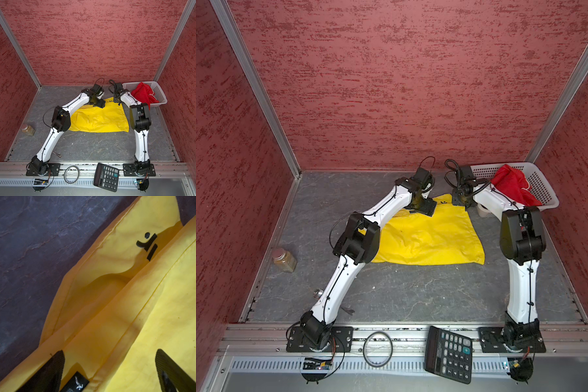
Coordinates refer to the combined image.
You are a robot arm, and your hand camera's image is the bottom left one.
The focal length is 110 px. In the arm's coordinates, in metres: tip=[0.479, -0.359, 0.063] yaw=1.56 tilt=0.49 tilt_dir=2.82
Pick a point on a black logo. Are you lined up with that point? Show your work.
Black logo: pixel (147, 245)
Going straight down, the gripper lands at: (102, 335)
Gap right in the image ~ 0.052 m
Gap up in the image ~ 0.105 m
Image right, in the arm's axes = (cos(yaw), sin(yaw)) = (cos(1.56), sin(1.56)) = (0.011, 1.000)
Image up, in the arm's axes = (-sin(yaw), cos(yaw)) = (-1.000, 0.011)
Move = gap right * image right + gap up * image up = 0.052 * (0.011, 1.000) + 0.105 * (-1.000, 0.011) = (-0.104, 0.053) m
Target = tip + move = (0.479, -0.359) + (-0.104, 0.053) = (0.375, -0.306) m
Distance to move = sqrt((-0.104)**2 + 0.053**2) = 0.117 m
Lined up (within 0.02 m)? 0.117 >= 0.02, so no
